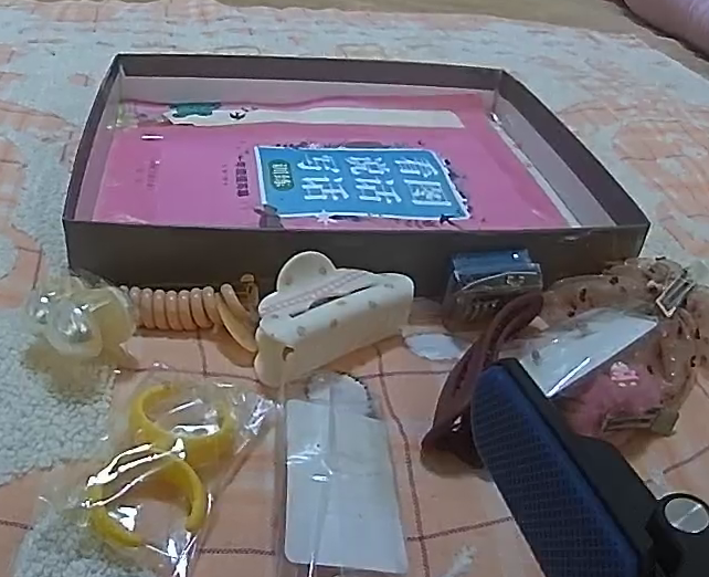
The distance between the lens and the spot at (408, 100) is 51.0 cm.
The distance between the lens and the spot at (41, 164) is 37.9 cm.
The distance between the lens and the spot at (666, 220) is 42.7 cm.
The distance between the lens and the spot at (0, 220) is 32.7 cm.
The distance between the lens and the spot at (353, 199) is 39.3 cm.
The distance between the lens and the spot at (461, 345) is 31.0 cm.
